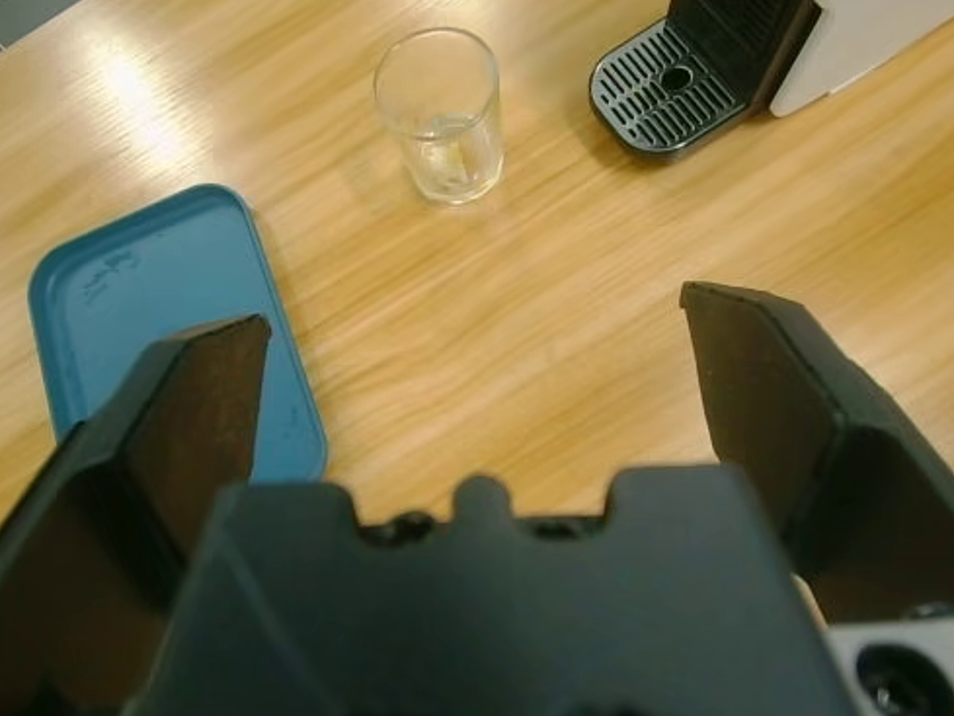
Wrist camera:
Q1. What's the minimum gripper opening that fits around the drip tray at pixel (660,96)?
A1. about 7.5cm

